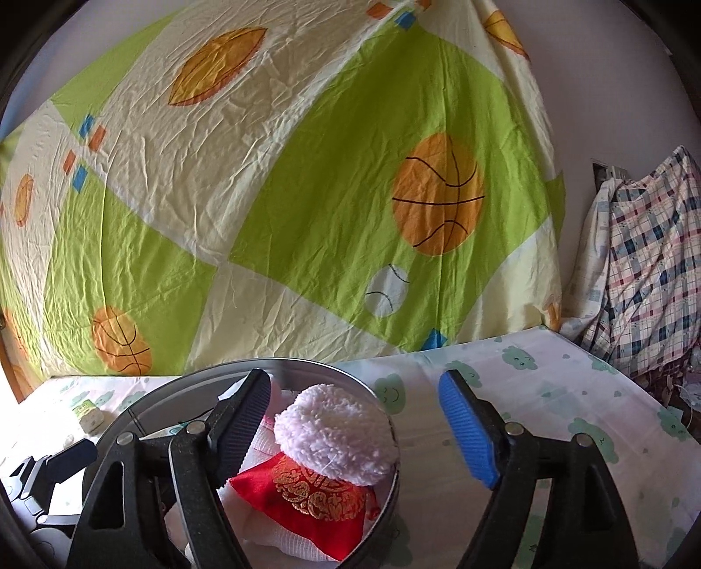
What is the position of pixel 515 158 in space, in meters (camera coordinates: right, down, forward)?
(0.224, -0.198, 0.286)

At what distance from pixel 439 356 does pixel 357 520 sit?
0.885ft

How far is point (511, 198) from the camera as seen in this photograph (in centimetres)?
31.1

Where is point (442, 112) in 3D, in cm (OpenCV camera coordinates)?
(11.8, -25.2, 28.0)

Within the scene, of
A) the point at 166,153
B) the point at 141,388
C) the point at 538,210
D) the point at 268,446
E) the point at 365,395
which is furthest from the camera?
the point at 141,388

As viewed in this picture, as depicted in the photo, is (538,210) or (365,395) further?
(538,210)

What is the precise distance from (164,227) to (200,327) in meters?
0.155

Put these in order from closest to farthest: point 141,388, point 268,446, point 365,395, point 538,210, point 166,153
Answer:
point 268,446
point 365,395
point 166,153
point 538,210
point 141,388

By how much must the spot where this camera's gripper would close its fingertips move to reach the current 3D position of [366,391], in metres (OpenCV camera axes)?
(0.009, 0.037, 0.084)

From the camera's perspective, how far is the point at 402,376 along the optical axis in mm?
328

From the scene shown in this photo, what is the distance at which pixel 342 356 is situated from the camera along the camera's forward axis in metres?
0.384

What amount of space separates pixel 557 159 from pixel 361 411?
0.440 m

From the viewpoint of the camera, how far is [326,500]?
11.8 cm

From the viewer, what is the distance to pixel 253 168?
0.911ft

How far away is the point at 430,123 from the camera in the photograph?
0.289 m

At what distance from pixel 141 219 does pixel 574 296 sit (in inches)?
27.60

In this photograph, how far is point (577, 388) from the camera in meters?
0.219

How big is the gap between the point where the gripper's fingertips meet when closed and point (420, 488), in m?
0.130

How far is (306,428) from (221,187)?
29.0 centimetres

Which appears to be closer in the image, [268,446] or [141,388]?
[268,446]

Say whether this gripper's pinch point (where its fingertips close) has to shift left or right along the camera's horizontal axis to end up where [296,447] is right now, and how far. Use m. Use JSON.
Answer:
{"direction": "left", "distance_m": 0.031}

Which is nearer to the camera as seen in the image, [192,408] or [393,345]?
[192,408]

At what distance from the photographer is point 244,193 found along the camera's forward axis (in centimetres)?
28.6

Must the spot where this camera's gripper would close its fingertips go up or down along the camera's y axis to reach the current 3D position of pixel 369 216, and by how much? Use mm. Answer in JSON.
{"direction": "up", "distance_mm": 145}

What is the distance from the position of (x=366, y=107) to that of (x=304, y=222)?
6.80 inches

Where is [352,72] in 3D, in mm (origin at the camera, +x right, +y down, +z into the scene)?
(-1, -286, 247)

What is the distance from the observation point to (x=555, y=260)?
309mm
